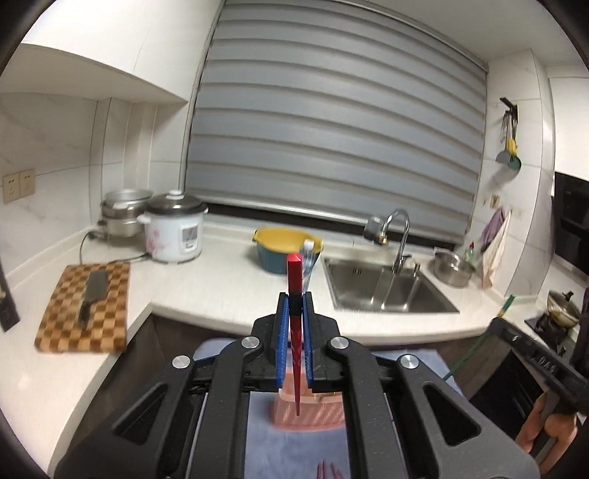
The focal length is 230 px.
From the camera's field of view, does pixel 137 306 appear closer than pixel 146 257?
Yes

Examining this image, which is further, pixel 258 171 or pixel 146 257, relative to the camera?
pixel 258 171

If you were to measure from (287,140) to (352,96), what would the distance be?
0.39 metres

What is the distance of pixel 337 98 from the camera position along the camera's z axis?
0.92 metres

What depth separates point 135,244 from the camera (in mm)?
812

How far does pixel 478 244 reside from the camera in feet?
3.36

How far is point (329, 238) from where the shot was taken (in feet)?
3.74

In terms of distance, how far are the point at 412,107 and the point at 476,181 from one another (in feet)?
2.08

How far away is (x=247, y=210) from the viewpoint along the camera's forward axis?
1.13 m

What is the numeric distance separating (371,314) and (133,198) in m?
1.00

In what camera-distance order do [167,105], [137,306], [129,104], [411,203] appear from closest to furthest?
[137,306]
[129,104]
[167,105]
[411,203]

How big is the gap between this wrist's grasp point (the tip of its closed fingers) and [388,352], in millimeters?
613

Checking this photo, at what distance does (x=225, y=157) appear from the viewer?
1.00 m

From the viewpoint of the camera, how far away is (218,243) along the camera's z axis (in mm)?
1026

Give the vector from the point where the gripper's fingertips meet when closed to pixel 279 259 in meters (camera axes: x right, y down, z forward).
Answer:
(-0.053, 0.037, 0.670)

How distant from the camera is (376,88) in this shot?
2.919ft

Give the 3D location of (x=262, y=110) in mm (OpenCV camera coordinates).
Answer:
(-153, -600, 931)

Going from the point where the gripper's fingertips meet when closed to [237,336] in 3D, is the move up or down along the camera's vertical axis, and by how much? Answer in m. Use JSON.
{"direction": "down", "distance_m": 0.232}

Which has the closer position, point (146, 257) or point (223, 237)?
point (146, 257)

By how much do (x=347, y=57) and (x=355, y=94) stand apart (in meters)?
0.22

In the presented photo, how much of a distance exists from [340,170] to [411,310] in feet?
2.63

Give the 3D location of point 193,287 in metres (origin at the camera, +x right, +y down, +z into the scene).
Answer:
(-0.322, 0.154, 0.655)

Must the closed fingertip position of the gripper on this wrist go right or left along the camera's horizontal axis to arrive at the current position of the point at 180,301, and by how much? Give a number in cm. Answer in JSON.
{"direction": "left", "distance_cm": 33.3}

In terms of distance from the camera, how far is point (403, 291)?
1.06 meters

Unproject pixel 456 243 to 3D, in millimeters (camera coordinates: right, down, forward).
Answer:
(1043, 29, 1193)

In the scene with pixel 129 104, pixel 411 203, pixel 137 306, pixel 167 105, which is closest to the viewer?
pixel 137 306

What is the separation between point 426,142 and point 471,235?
64.8 centimetres
